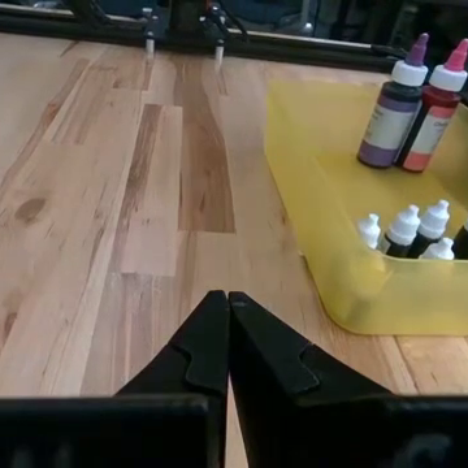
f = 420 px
Is the purple cap @ (419, 50) positioned less than 20 cm from the arm's fingertips?
no
Moving forward 20 cm along where it's aimed, does the hand stay short of the translucent yellow tray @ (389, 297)?
no
Which way should you move, and how far in each direction, so you point directly at the pink cap @ (456, 60)? Give it in cm. Tell me briefly.
22.8 cm right and 7.2 cm up in the tool frame.
What planar nudge makes the fingers point straight at the bottle @ (401, 92)? Give it in cm. Tell me briefly.
The move is 18.0 cm right and 4.4 cm up.
Quick one: lateral offset from the jaws to the translucent yellow tray? Give it in cm. Tell me briefly.
10.0 cm right.
How far does the TCP still need to travel forward to reach the level of the pink cap @ (456, 60)? Give it in cm. Tell me briefly.
I'd say 30.4 cm.
how far is the bottle @ (401, 92) in front of gripper along the direction its pointing
Give it in cm. Tell me briefly.
29.7 cm from the fingertips.
